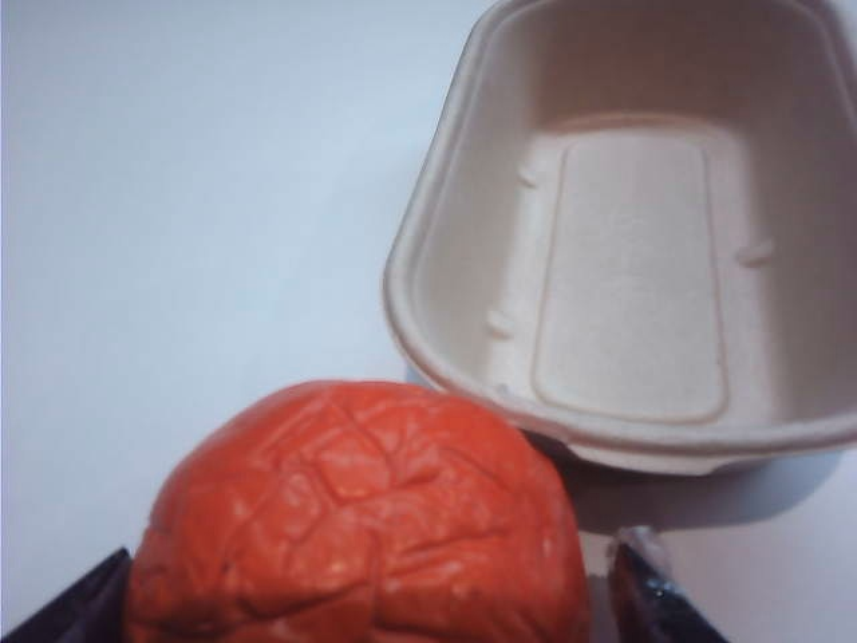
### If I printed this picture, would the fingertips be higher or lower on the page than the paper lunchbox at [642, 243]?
In the picture, the fingertips appear lower than the paper lunchbox at [642, 243].

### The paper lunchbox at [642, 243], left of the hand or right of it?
From what I can see, right.

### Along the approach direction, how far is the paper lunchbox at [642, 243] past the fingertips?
That'd be 11.9cm.

